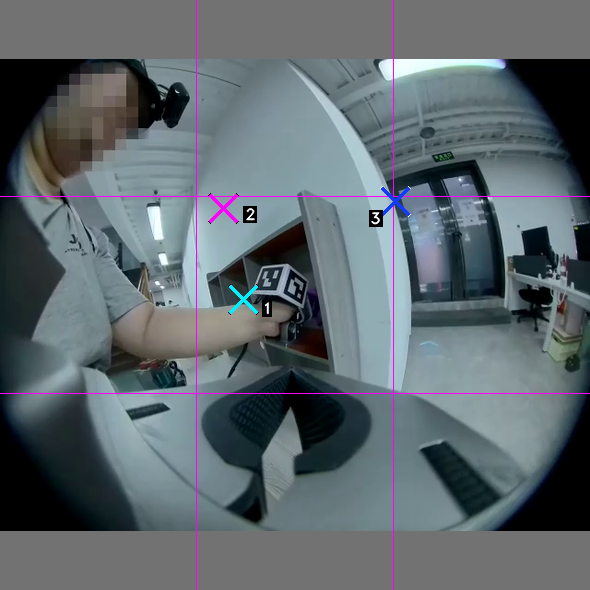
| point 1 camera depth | 67.7 centimetres |
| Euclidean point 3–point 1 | 296.6 centimetres |
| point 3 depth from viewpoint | 193.9 centimetres |
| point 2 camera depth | 75.6 centimetres |
